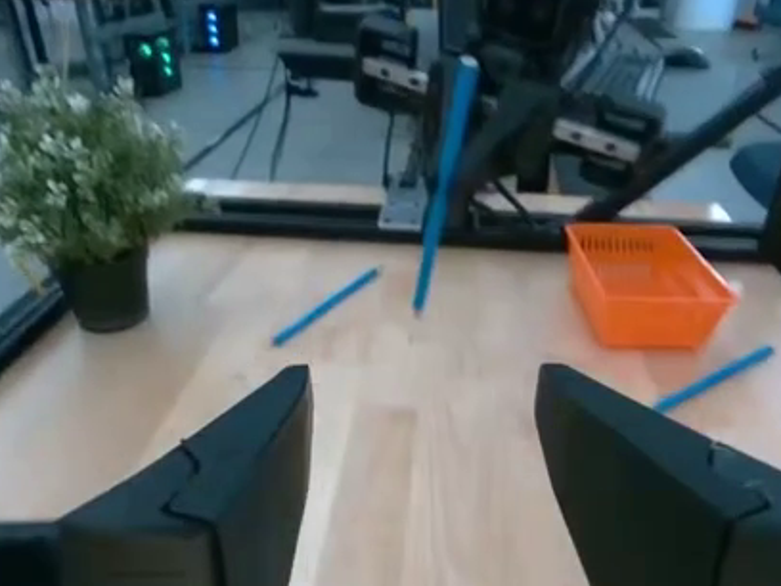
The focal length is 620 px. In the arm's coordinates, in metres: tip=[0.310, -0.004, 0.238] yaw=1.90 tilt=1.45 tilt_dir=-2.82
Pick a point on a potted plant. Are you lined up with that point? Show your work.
Potted plant: pixel (73, 171)
Going straight down, the gripper lands: below the image
Error right in the image ≈ -0.231 m
Error up in the image ≈ 0.356 m
Image right, in the arm's axes = (cos(yaw), sin(yaw)) = (cos(1.90), sin(1.90)) = (-0.323, 0.946)
Image up, in the arm's axes = (-sin(yaw), cos(yaw)) = (-0.946, -0.323)
Move = error right × image right + error up × image up = -0.231 × (-0.323, 0.946) + 0.356 × (-0.946, -0.323) = (-0.262, -0.334) m
Goal = tip + move = (0.310, -0.004) + (-0.262, -0.334) = (0.048, -0.338) m
Distance to move = √((-0.262)² + (-0.334)²) = 0.424 m
Lined up (within 0.02 m)? 0.424 ≥ 0.02, so no
